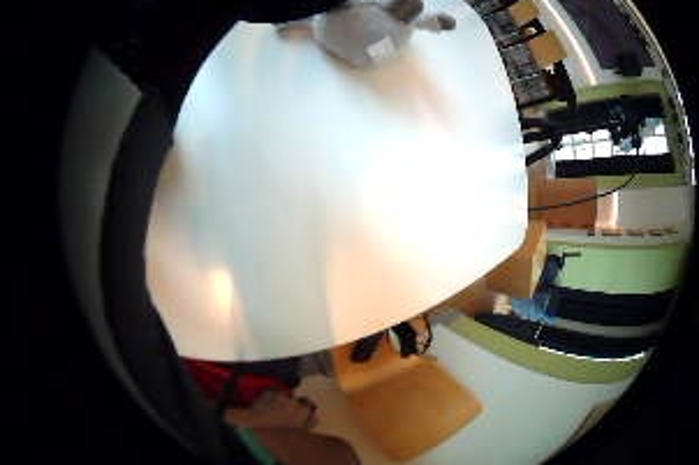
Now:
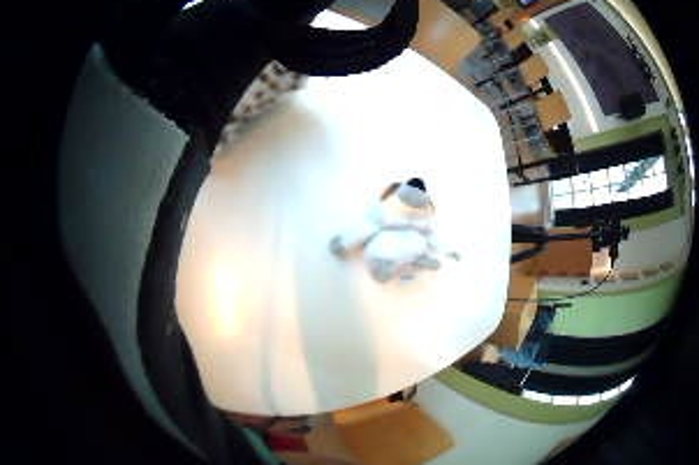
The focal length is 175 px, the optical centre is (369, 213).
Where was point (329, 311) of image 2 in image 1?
[288, 111]
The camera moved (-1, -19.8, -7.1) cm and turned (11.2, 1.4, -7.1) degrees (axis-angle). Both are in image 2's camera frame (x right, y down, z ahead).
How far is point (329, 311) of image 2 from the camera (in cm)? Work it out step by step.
Match in image 1: (288, 111)
Lens distortion: too large to triangulate
Depth by eye ≈ 21.1 cm
